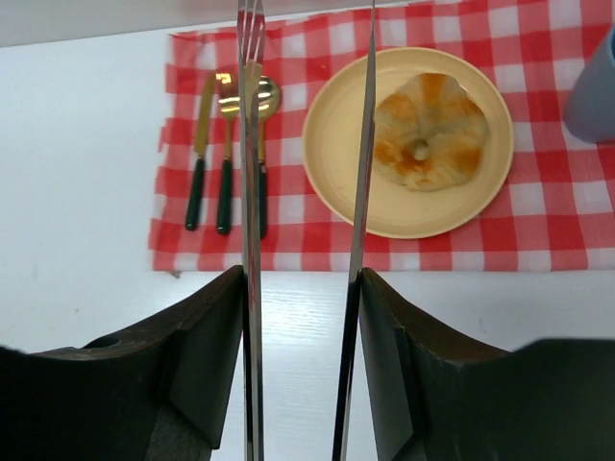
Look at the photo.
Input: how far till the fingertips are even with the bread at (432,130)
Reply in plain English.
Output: 21.5 cm along the approach axis.
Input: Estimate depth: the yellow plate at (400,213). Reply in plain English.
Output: I'd estimate 36.7 cm.
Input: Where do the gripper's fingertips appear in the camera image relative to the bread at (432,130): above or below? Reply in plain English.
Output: The gripper's fingertips appear below the bread at (432,130) in the camera image.
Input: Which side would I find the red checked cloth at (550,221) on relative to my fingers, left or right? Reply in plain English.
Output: From what I can see, right.
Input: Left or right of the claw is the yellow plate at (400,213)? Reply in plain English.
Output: The yellow plate at (400,213)? right.
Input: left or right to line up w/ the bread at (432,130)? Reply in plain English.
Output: Going by the photo, right.
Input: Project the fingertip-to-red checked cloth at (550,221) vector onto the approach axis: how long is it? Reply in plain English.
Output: Still 14.5 cm.
